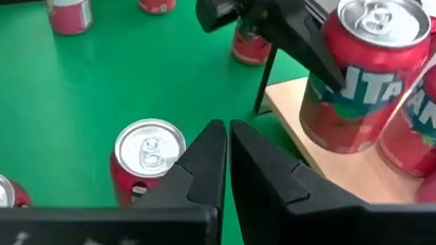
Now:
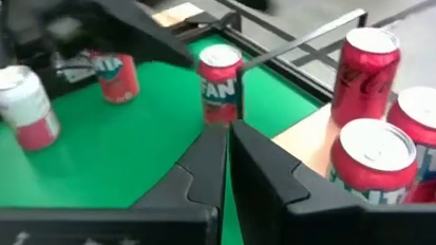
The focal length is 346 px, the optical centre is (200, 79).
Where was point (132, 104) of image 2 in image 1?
[165, 17]
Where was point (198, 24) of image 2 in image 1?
out of view
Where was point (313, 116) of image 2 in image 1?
hidden
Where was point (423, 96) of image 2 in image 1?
out of view
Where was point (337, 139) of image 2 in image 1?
hidden
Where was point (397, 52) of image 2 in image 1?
out of view
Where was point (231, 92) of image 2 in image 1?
hidden
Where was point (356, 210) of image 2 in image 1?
on the gripper
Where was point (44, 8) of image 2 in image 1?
moved
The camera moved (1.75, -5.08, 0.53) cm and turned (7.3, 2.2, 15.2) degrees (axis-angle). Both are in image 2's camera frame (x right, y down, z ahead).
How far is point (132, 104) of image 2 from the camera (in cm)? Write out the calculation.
Same point in image 1: (165, 17)
Lens distortion: small
Without the rotation = (165, 17) rotated by (-7.3, -2.2, -15.2) degrees = (143, 74)
Parallax in y = 74 - 104 = -30 px
Pixels from centre = 74 - 79 = -5 px
Depth = (focal length * move down - pixels from centre * move ahead) / parallax = (346 * (-5.08) - (-5) * 0.53) / (-30) = (-1757.68 - (-2.65)) / (-30) = -1755.03 / (-30) = 58.5 cm
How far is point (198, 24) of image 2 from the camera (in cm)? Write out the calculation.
Same point in image 1: out of view, so can't triangulate
Depth ~ 77.6 cm
